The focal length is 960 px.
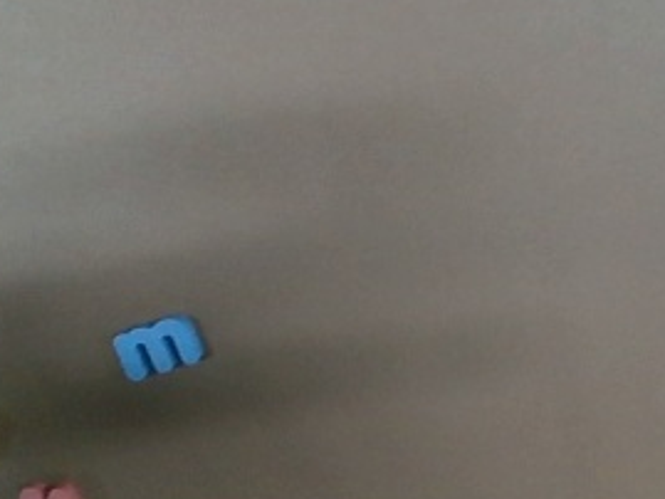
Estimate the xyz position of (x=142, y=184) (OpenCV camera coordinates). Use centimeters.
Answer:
(-8.4, -2.9, 44.0)

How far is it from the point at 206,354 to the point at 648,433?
0.685 ft

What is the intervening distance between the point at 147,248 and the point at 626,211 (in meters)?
0.216

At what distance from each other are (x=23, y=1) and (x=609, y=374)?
1.004 feet

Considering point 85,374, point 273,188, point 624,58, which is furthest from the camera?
point 85,374

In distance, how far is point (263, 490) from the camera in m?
0.469

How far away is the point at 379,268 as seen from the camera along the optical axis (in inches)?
17.00

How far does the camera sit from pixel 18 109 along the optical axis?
441 mm

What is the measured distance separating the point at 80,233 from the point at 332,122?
5.03 inches

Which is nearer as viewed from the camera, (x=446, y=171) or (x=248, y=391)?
(x=446, y=171)

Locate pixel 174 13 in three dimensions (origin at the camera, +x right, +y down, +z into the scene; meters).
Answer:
(-0.067, -0.101, 0.419)

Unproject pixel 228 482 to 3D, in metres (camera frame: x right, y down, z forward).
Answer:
(-0.049, 0.113, 0.471)

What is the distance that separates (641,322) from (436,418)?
0.344 ft

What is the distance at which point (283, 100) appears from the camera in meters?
0.420

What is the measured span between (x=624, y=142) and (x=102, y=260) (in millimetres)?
241

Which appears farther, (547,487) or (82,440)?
(82,440)

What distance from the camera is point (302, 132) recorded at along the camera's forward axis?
1.385 feet

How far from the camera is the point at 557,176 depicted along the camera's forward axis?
40.8 cm

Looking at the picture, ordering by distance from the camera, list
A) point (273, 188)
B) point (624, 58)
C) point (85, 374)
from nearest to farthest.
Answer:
point (624, 58)
point (273, 188)
point (85, 374)

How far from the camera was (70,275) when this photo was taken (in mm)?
457

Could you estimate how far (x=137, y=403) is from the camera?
18.42 inches

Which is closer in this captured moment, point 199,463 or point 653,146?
point 653,146

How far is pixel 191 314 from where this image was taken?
0.452 metres
